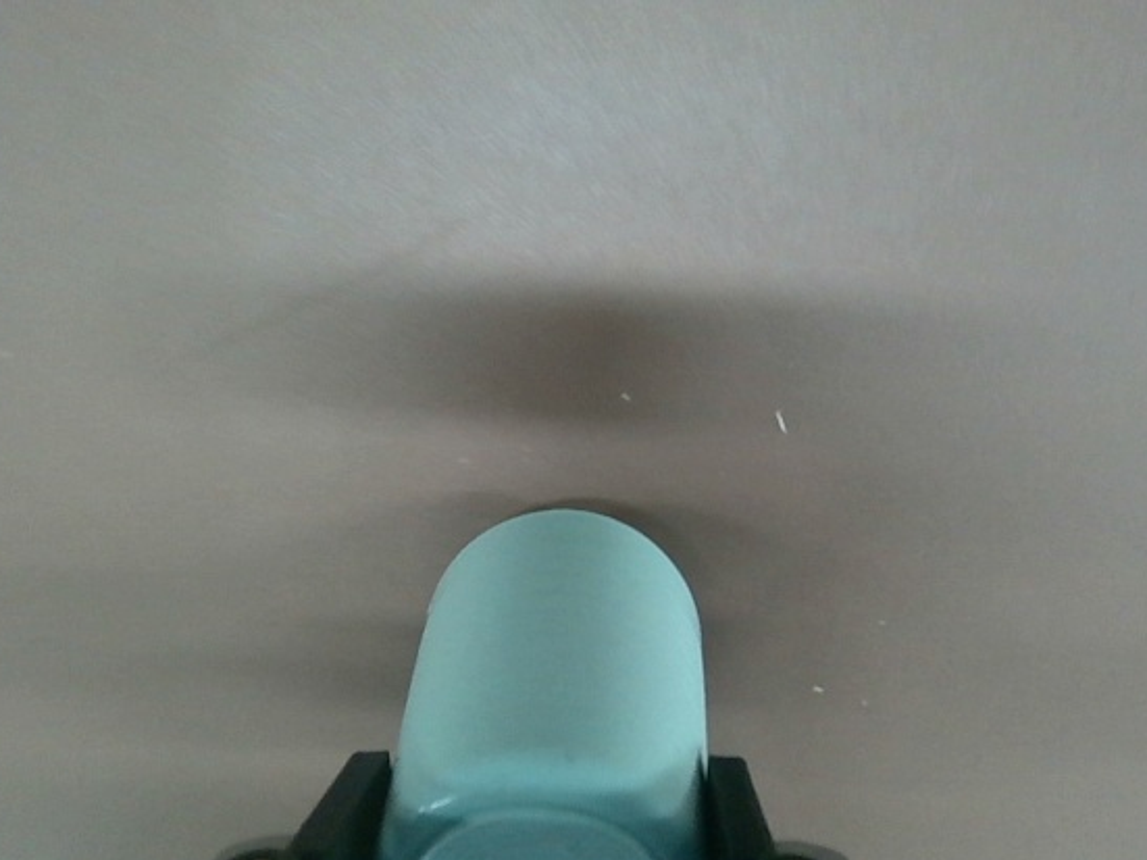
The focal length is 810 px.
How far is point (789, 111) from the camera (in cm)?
18.4
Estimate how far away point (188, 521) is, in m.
0.215
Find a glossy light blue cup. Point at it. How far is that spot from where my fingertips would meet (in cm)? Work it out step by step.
Where the fingertips would meet: pixel (553, 796), depth ≈ 16.4 cm
Glossy light blue cup: pixel (544, 848), depth ≈ 12.5 cm
Forward = object depth − fingertip depth = 12.5 − 16.4 = -3.9 cm
Right of the fingertips ≈ 0.1 cm
Down from the fingertips ≈ -0.6 cm
Total distance = √(forward² + right² + down²) = √((-3.9)² + 0.1² + (-0.6)²) = 3.9 cm
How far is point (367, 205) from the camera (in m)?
0.190
